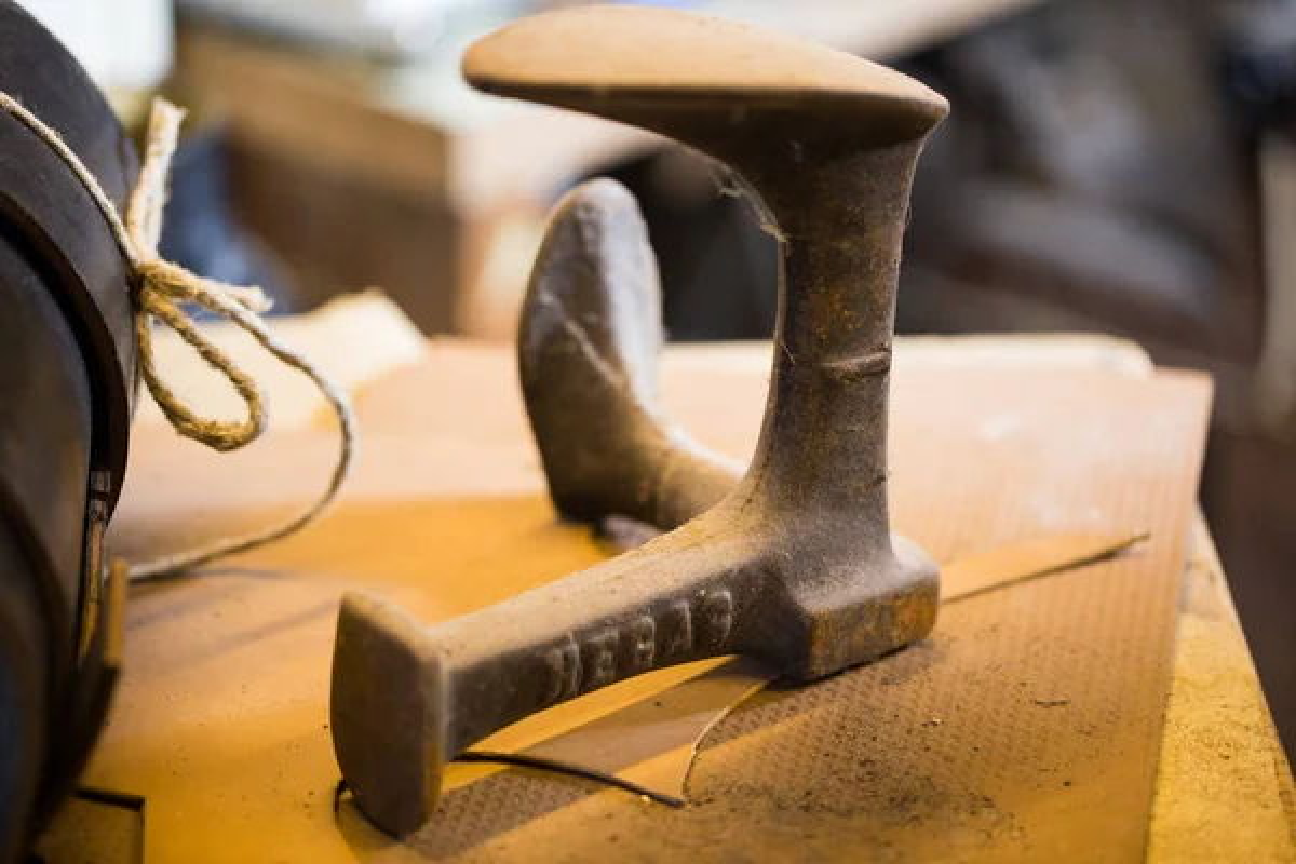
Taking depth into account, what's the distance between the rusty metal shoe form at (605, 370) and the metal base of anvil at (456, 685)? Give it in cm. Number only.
20
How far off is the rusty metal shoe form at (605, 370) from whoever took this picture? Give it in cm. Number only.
85
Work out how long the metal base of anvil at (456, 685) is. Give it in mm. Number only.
174
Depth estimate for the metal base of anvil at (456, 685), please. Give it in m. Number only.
0.67
